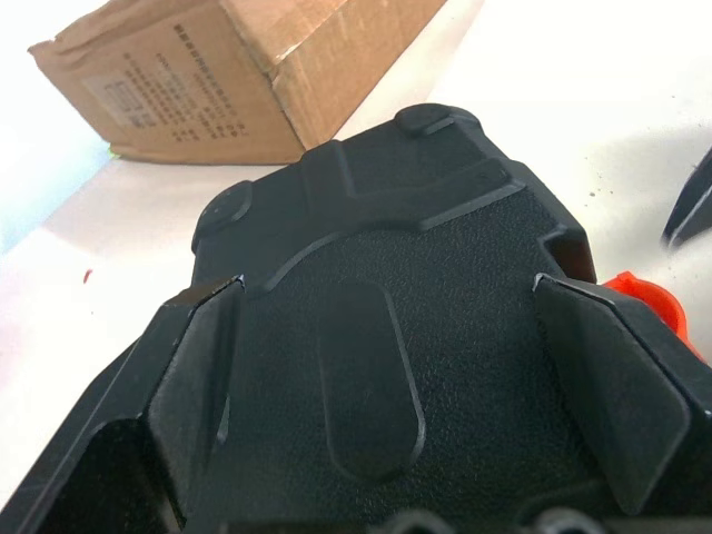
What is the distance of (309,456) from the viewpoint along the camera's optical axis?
92 mm

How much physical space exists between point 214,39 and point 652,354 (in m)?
0.29

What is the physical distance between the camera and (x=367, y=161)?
0.16 metres

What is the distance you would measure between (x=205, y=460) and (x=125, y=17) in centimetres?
32.3

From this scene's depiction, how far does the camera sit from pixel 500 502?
0.250 ft

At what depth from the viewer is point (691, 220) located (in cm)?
13.7

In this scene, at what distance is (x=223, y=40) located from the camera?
0.884 ft

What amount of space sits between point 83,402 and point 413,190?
0.339ft

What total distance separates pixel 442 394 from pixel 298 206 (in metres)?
0.09

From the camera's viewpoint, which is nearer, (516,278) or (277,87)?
(516,278)

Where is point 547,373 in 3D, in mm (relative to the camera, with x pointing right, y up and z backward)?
(39, -21, -89)

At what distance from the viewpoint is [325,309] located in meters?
0.12

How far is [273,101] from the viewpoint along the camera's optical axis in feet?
0.96

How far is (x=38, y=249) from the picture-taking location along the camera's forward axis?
0.39 metres

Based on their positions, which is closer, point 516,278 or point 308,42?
point 516,278

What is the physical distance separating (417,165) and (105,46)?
1.018 ft

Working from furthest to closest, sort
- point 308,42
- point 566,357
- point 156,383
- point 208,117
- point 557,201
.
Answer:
point 208,117 → point 308,42 → point 557,201 → point 566,357 → point 156,383

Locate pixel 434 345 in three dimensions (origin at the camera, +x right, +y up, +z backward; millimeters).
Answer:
(18, -17, -99)

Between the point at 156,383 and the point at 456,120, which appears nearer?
the point at 156,383

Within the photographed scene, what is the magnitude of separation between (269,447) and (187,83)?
0.30 metres

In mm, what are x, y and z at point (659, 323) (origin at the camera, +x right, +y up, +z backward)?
(50, -9, -72)

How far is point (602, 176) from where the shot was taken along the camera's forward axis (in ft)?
0.65

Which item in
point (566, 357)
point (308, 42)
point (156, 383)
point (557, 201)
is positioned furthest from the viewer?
point (308, 42)
